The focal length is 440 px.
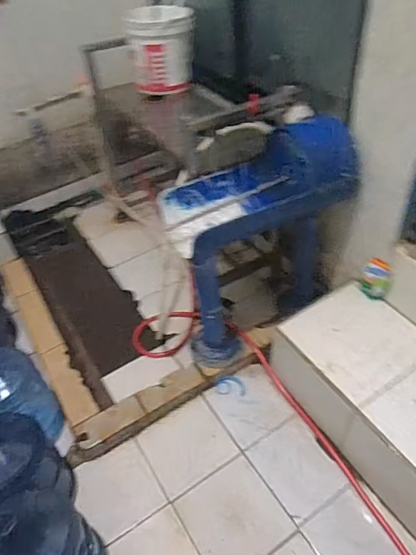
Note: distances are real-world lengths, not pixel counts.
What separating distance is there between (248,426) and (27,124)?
6.472 feet

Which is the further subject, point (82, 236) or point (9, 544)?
point (82, 236)

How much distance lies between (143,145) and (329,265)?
48.95 inches

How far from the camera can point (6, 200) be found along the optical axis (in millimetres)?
2494

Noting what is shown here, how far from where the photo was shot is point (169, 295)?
2.061m

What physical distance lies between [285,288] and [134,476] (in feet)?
3.310

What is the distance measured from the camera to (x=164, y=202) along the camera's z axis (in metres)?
1.462

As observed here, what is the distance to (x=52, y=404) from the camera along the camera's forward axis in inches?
62.24

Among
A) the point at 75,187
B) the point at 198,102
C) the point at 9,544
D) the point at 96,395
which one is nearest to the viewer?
the point at 9,544

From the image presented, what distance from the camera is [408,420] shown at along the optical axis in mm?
1341

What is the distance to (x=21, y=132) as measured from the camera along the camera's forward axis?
2.418m

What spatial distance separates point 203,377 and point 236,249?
628 millimetres

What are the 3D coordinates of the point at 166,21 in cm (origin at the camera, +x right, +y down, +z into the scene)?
(-17.7, -109.5, 187.5)

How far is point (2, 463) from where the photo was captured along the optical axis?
121.6 cm

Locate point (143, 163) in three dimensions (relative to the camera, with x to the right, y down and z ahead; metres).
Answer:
(-0.360, -0.639, 2.448)

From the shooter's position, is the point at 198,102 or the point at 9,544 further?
the point at 198,102

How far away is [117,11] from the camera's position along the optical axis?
244.6cm

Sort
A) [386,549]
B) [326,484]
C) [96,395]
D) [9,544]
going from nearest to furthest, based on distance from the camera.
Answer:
1. [9,544]
2. [386,549]
3. [326,484]
4. [96,395]

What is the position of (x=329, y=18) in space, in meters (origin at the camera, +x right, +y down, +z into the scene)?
(0.376, -0.797, 1.349)

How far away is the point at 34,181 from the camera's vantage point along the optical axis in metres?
2.555

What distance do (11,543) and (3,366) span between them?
53.2cm

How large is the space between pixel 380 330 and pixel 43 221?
2009 mm

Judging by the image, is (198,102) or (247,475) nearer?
(247,475)
